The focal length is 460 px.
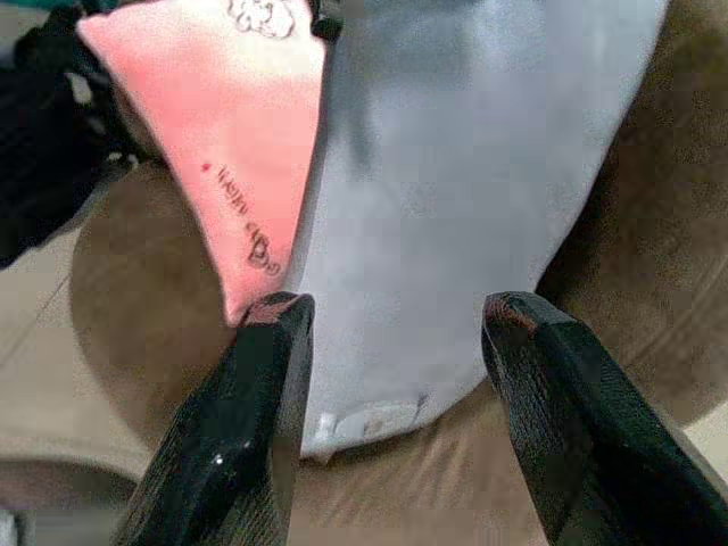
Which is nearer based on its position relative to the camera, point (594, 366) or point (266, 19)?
point (594, 366)

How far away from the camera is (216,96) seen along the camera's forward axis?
20.72 inches

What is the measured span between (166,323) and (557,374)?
1.739 feet

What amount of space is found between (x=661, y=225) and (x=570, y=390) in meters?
0.46

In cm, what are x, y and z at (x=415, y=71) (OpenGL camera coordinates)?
(2.6, 10.1, -23.6)

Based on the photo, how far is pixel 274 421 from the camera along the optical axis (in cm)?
6.3

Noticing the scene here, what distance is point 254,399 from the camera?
0.06 metres

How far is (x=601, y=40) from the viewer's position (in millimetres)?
246

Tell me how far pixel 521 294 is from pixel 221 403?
63mm

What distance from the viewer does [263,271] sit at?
50.5 cm

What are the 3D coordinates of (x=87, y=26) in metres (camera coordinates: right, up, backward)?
(-0.315, 0.277, -0.530)

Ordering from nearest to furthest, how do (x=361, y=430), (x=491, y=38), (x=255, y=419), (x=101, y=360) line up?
(x=255, y=419)
(x=491, y=38)
(x=361, y=430)
(x=101, y=360)

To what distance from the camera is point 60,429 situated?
0.88 metres

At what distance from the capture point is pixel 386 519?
0.43 m

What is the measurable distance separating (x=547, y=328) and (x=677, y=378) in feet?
1.45

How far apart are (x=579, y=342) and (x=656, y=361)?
0.44 m

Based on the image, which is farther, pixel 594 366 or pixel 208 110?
pixel 208 110

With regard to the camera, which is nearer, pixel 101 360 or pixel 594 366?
pixel 594 366

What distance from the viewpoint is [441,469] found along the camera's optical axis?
17.87 inches

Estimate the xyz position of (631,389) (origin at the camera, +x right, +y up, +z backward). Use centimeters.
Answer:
(3.6, -1.6, -6.3)

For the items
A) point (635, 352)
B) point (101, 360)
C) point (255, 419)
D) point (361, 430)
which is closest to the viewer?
point (255, 419)

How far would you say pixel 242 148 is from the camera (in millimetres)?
517
